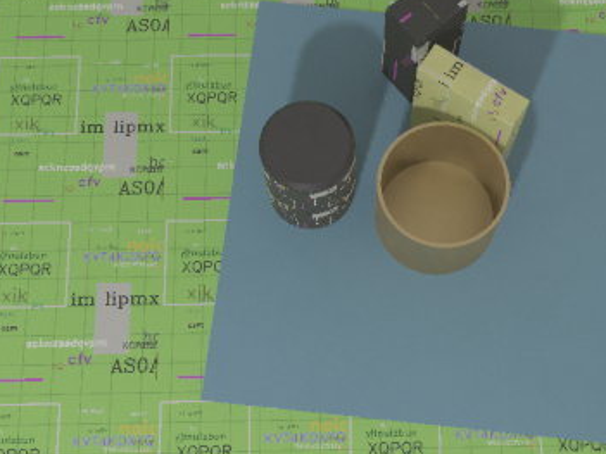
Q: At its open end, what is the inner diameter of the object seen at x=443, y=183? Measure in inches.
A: roughly 3.8 inches
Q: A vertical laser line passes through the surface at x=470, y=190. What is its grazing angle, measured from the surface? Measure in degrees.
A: roughly 89°
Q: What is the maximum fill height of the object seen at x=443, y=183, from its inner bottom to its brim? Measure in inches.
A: roughly 3.3 inches
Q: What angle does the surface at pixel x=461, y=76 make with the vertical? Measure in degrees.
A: roughly 90°
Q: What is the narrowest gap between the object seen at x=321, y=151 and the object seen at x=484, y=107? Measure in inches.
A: roughly 2.6 inches
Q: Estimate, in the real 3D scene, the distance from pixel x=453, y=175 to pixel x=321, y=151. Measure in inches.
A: roughly 6.1 inches
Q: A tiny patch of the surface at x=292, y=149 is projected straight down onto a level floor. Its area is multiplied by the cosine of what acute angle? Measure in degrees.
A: roughly 0°
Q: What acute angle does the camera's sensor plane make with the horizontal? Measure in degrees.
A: roughly 17°
